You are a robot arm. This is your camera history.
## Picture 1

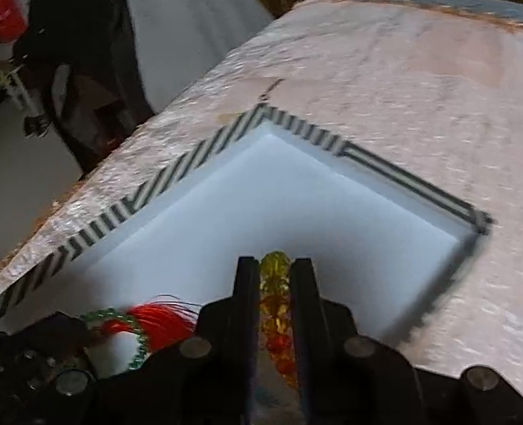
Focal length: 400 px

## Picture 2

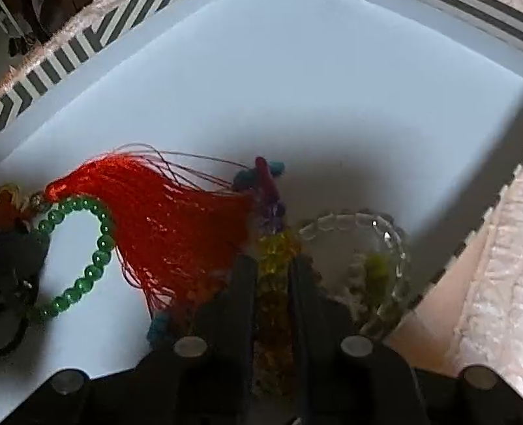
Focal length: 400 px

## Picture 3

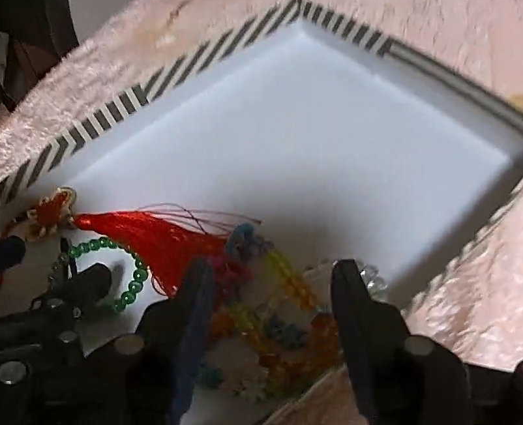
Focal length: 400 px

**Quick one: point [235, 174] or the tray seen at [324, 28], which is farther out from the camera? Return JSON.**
{"value": "tray seen at [324, 28]"}

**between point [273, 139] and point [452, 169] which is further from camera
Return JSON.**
{"value": "point [273, 139]"}

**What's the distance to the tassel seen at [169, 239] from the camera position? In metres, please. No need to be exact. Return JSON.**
{"value_m": 0.23}

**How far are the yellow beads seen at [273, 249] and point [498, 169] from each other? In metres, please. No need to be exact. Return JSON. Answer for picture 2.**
{"value_m": 0.10}

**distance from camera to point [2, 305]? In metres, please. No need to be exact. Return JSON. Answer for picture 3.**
{"value_m": 0.23}

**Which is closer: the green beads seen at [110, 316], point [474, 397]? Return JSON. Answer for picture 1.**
{"value": "point [474, 397]"}

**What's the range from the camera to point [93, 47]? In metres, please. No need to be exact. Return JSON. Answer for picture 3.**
{"value_m": 0.41}

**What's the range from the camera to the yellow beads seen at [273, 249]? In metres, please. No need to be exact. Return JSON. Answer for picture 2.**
{"value_m": 0.14}

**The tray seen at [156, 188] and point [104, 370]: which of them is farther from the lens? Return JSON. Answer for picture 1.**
{"value": "tray seen at [156, 188]"}

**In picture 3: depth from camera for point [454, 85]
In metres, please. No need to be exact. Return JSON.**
{"value_m": 0.21}

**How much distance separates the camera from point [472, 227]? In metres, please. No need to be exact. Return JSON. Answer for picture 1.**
{"value_m": 0.23}

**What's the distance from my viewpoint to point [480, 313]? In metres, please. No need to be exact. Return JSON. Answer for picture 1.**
{"value_m": 0.22}

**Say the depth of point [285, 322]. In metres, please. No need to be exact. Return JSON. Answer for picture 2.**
{"value_m": 0.12}

